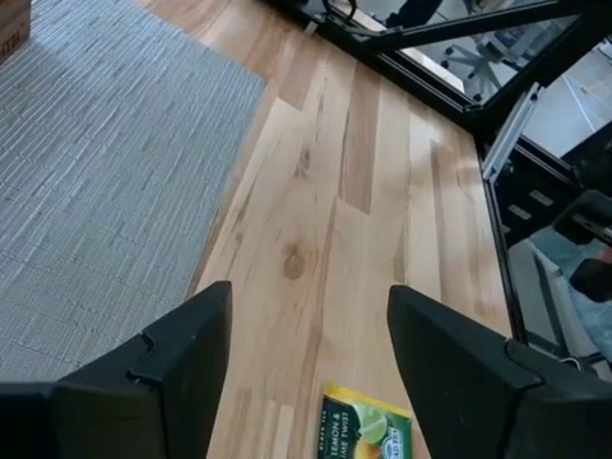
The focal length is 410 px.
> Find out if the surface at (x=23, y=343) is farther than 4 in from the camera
Yep
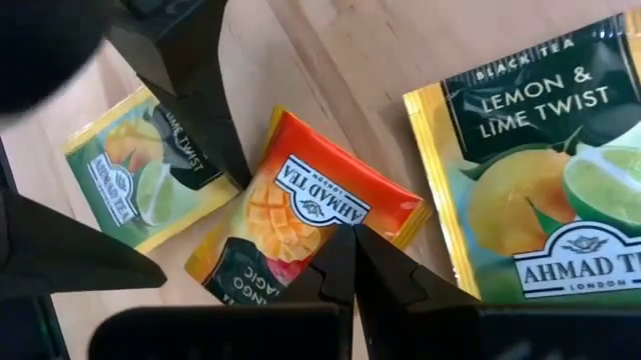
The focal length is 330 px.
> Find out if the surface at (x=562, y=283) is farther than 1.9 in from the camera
Yep
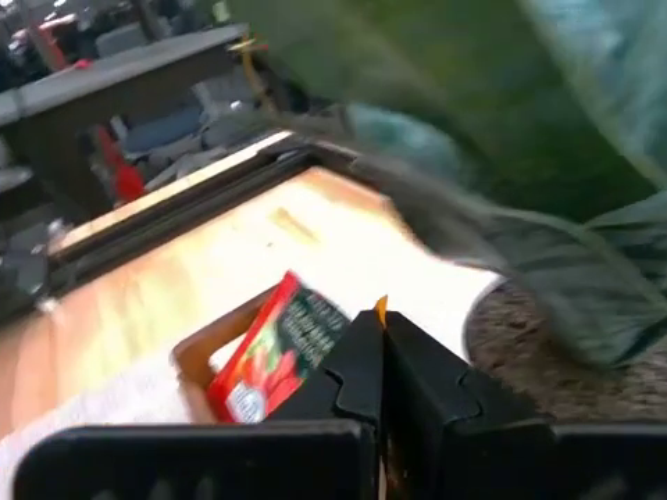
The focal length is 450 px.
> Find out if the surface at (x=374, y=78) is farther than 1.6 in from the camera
Yep
